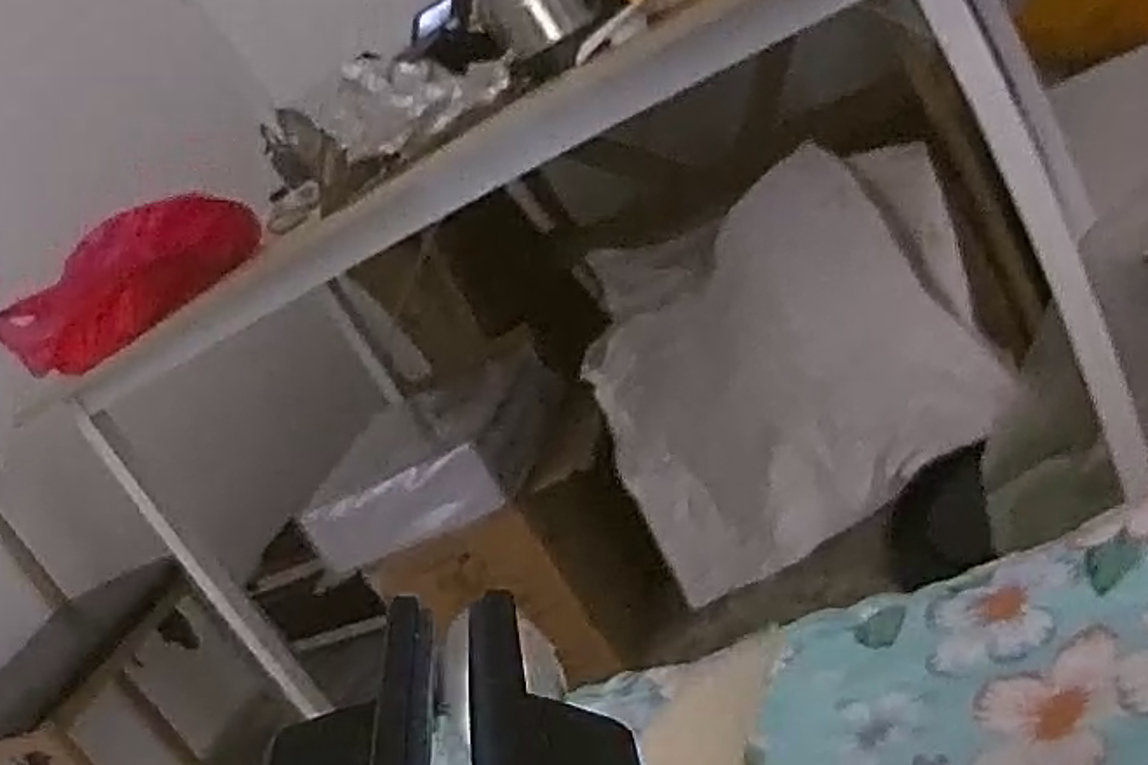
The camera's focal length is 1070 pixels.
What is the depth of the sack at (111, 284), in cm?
129.2
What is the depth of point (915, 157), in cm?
123.6
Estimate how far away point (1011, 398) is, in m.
1.23
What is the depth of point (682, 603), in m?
1.42
